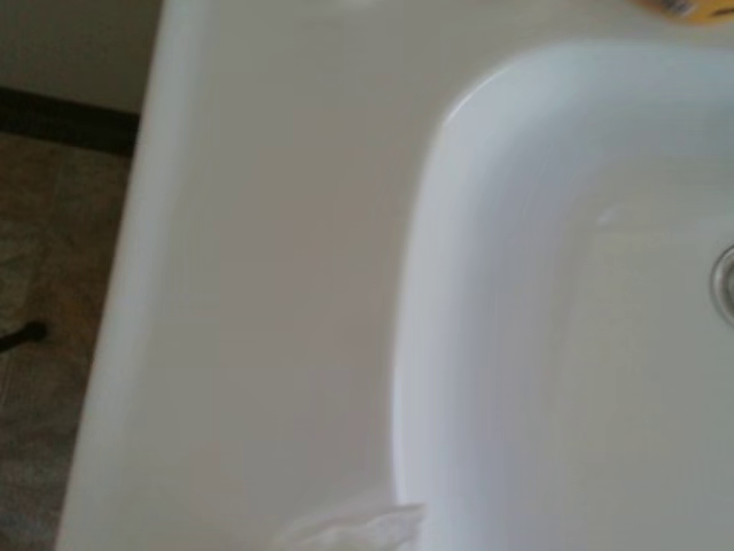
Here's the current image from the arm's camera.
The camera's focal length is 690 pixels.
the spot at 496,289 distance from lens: 354 millimeters.
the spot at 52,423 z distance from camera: 1195 millimeters.
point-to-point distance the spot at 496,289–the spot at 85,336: 1025 millimeters.
